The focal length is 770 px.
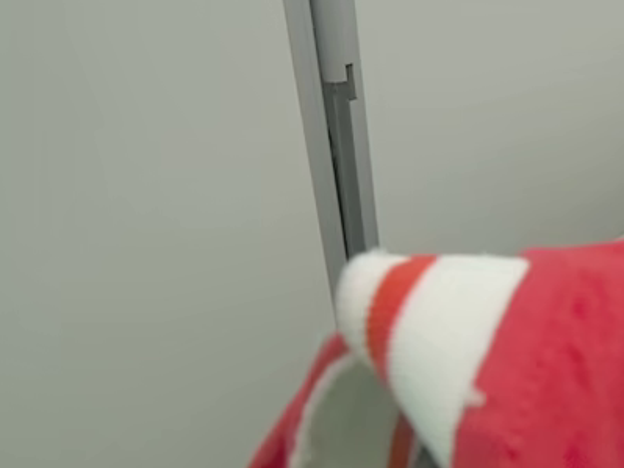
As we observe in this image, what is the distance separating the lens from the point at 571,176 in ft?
3.293

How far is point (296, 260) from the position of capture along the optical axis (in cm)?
75.5

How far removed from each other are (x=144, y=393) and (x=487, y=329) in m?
0.651

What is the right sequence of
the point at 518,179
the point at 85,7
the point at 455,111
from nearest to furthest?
the point at 85,7
the point at 455,111
the point at 518,179

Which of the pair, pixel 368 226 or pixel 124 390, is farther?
pixel 368 226

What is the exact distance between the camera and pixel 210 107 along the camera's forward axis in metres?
0.662

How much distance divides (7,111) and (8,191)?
5.3 cm

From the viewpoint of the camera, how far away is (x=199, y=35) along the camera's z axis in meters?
0.642

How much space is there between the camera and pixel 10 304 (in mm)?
608

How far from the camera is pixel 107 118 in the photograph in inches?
24.28

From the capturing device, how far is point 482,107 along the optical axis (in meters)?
0.860

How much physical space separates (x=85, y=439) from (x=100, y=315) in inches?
4.01

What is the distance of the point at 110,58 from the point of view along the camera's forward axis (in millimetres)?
607

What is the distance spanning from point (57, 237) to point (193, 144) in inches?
4.72

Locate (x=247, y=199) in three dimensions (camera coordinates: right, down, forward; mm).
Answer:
(-51, -29, 705)

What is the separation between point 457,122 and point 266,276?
27.3cm

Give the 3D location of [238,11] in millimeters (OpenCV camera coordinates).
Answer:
(-54, -175, 656)

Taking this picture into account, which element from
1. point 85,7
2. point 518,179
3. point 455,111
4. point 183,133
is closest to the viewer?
point 85,7

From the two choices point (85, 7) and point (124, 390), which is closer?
point (85, 7)

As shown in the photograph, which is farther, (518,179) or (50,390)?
(518,179)

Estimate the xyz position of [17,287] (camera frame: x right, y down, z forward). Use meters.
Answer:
(-0.194, 0.038, 0.607)

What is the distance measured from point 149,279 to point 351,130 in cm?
22.8

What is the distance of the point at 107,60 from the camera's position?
60.7 cm
